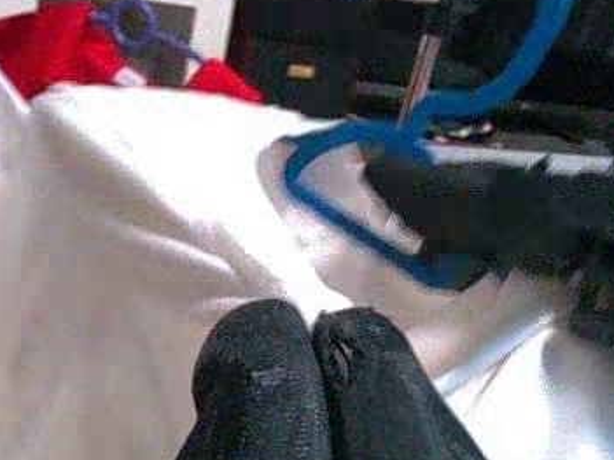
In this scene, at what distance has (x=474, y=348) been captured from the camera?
0.616ft

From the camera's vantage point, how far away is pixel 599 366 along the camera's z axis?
0.192 metres

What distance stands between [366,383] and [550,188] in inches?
5.08

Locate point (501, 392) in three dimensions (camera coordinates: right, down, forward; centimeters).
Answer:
(4.9, 4.1, 18.1)

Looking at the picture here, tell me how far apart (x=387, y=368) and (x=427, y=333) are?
0.415ft

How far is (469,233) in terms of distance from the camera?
0.201 meters

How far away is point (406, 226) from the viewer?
0.213 m

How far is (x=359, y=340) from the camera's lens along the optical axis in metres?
0.080

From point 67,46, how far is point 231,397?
576 mm

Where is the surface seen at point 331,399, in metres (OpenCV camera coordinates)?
(0.003, 0.018, 0.074)

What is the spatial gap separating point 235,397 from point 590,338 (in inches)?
5.63

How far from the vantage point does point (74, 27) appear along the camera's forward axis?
58.9 centimetres

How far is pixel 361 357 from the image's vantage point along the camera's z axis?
0.252 feet

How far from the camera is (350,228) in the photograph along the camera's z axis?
0.219m

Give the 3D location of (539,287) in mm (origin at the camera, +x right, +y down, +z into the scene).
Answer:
(62, 16, 195)

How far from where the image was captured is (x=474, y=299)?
0.201 m
